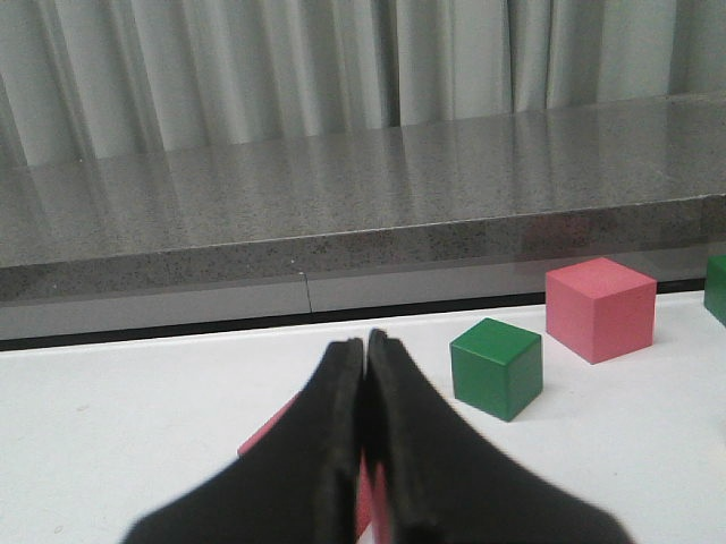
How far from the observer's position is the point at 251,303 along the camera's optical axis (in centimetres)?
56.9

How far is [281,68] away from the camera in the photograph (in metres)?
1.118

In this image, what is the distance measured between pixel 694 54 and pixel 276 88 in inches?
32.96

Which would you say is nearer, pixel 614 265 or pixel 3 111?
pixel 614 265

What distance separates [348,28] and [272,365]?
0.800 m

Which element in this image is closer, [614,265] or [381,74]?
[614,265]

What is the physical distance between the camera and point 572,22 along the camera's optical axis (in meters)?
1.059

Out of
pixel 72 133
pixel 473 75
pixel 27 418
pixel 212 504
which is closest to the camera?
pixel 212 504

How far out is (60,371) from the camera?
543 millimetres

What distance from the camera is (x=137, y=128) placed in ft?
3.860

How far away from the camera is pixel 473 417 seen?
15.94 inches

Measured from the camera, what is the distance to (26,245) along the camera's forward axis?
0.620 metres

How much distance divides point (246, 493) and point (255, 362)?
0.466 meters

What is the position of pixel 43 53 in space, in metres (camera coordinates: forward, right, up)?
(1.111, -0.635, 0.383)

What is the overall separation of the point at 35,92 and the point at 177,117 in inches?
10.84

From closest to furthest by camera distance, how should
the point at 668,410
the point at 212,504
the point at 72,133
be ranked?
the point at 212,504 < the point at 668,410 < the point at 72,133

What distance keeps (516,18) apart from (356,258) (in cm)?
75.2

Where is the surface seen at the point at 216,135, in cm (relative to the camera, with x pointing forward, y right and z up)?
(117.3, -31.1, 23.5)

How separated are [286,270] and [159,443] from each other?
0.194 metres

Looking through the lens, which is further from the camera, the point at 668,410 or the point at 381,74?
the point at 381,74

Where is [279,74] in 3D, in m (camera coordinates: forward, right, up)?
(1.124, -0.170, 0.348)

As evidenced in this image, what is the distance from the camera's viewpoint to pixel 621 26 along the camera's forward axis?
1.089m

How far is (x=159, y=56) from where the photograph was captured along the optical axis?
1.093 metres
